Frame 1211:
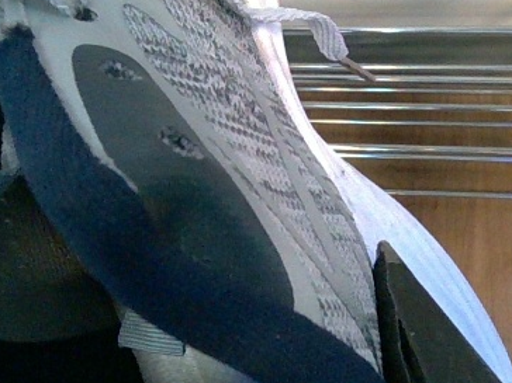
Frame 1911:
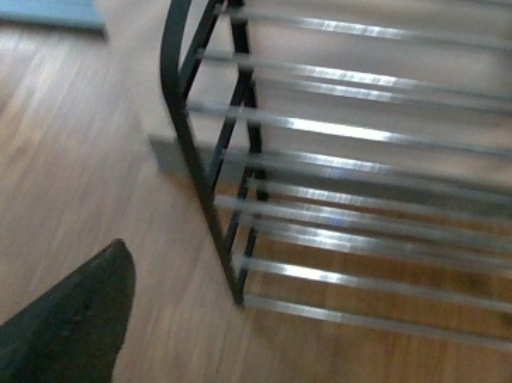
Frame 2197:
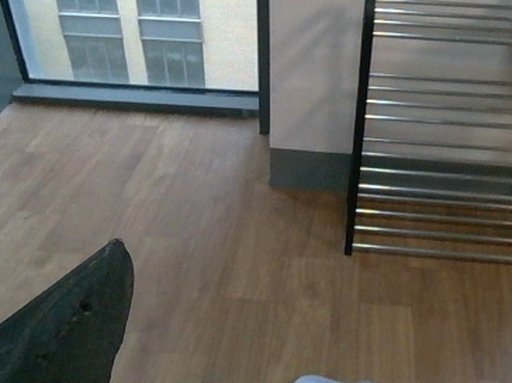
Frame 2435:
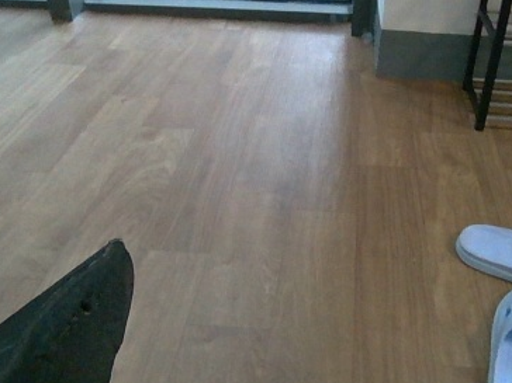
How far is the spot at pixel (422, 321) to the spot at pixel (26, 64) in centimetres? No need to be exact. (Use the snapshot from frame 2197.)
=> around 145 cm
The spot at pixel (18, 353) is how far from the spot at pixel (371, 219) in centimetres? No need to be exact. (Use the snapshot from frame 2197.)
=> around 112 cm
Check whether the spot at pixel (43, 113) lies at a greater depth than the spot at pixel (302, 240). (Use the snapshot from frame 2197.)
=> yes
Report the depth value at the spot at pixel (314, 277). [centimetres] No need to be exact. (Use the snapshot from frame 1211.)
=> around 8 cm
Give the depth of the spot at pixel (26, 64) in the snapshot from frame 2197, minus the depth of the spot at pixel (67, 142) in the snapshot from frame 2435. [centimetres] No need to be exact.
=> 72 cm
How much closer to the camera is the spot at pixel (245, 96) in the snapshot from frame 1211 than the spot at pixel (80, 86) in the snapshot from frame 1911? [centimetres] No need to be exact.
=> 104 cm
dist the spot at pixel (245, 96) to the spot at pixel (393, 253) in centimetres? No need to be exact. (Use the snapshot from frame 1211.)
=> around 3 cm
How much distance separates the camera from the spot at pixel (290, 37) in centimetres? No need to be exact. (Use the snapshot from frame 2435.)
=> around 145 cm
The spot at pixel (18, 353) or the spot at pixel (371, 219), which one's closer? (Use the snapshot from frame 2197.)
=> the spot at pixel (18, 353)
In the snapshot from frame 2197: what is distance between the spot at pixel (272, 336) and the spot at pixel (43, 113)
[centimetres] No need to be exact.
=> around 103 cm
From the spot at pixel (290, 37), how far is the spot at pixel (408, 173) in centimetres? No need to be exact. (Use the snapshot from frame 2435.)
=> around 64 cm
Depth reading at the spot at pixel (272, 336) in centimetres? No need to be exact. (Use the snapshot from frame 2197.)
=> around 96 cm
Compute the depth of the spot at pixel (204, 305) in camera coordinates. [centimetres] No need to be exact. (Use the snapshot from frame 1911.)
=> around 88 cm
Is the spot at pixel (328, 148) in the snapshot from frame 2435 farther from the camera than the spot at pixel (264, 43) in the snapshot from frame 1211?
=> yes
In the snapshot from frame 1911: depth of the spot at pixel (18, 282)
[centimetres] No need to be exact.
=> around 93 cm
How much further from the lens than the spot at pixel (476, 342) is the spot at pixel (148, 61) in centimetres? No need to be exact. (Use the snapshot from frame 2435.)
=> around 67 cm
